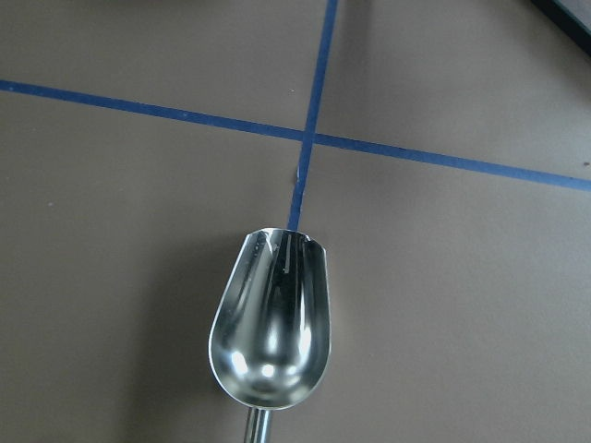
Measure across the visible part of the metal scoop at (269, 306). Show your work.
Real span ≈ 15.8 cm
Endpoints: (269, 229), (269, 418)
Span in the image = 418 - 229 = 189 px
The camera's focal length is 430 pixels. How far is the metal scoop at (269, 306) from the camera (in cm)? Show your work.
Distance = focal length * real span / span in the image = 430 * 15.8 / 189 = 35.9 cm
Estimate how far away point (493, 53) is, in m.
0.414
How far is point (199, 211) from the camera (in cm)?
39.9
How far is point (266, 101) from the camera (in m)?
0.409
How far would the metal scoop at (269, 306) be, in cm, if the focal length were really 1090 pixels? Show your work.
Distance = focal length * real span / span in the image = 1090 * 15.8 / 189 = 91.1 cm
